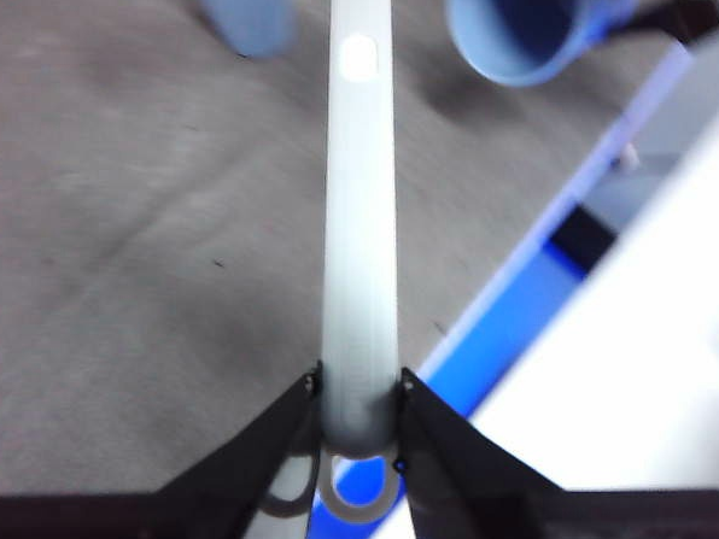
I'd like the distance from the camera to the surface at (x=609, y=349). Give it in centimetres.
Depth: 34.1 cm.
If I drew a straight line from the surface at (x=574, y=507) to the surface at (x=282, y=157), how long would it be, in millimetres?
~375 mm
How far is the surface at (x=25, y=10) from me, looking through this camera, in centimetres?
Roughly 47.4 cm from the viewpoint.
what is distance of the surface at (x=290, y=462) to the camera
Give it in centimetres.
Roughly 9.7 cm from the viewpoint.
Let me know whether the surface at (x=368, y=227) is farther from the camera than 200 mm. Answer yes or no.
No
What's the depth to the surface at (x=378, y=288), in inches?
Approximately 4.8 in.
